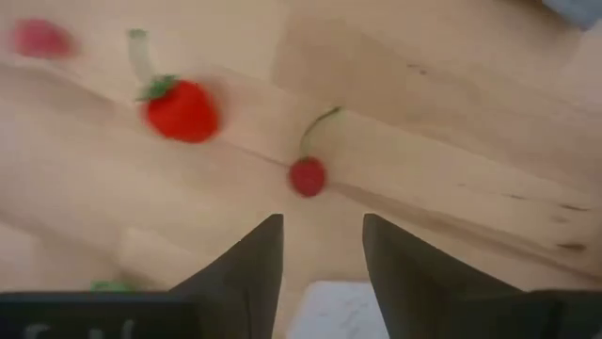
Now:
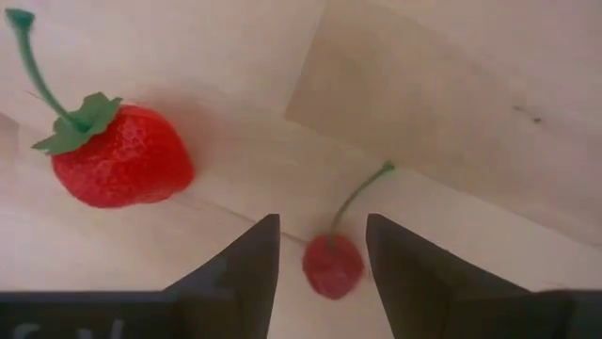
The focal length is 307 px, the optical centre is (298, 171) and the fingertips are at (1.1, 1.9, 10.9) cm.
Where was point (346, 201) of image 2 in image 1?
[308, 128]
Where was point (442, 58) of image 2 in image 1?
[360, 40]
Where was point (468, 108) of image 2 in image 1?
[380, 69]
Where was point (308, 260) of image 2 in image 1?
[291, 174]
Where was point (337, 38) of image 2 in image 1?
[297, 32]
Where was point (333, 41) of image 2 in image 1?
[295, 35]
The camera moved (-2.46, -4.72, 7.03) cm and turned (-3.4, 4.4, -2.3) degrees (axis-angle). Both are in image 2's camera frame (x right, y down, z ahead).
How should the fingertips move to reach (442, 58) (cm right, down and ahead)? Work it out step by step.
Match in image 1: (360, 40)
Lens distortion: small
Corrected for the turn = (360, 40) rotated by (3.4, -4.4, 2.3) degrees = (343, 22)
Shift in x = 343 - 442 = -99 px
Pixels from centre = 343 - 298 = 45 px
Depth = (focal length * move right - pixels from centre * move ahead) / shift = (307 * (-2.46) - 45 * 7.03) / (-99) = (-755.22 - 316.35) / (-99) = -1071.57 / (-99) = 10.8 cm
Right of the camera = (x - centre x) * depth / focal length = (442 - 298) * 10.8 / 307 = 5.1 cm
Down from the camera = (y - centre y) * depth / focal length = (58 - 171) * 10.8 / 307 = -4.0 cm
Offset = (right, down, depth) - fingertips = (5.1, -4.0, 10.8) - (1.1, 1.9, 10.9) = (4.0, -5.9, -0.1) cm
Between the fingers? no
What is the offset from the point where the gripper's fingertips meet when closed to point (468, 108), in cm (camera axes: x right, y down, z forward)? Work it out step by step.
Match in image 1: (380, 69)
Lens distortion: small
Corrected for the turn = (380, 69) rotated by (3.4, -4.4, 2.3) degrees = (361, 53)
Shift in x = 361 - 468 = -107 px
Pixels from centre = 361 - 298 = 63 px
Depth = (focal length * move right - pixels from centre * move ahead) / shift = (307 * (-2.46) - 63 * 7.03) / (-107) = (-755.22 - 442.89) / (-107) = -1198.11 / (-107) = 11.2 cm
Right of the camera = (x - centre x) * depth / focal length = (468 - 298) * 11.2 / 307 = 6.2 cm
Down from the camera = (y - centre y) * depth / focal length = (108 - 171) * 11.2 / 307 = -2.3 cm
Offset = (right, down, depth) - fingertips = (6.2, -2.3, 11.2) - (1.1, 1.9, 10.9) = (5.1, -4.2, 0.3) cm
Between the fingers? no
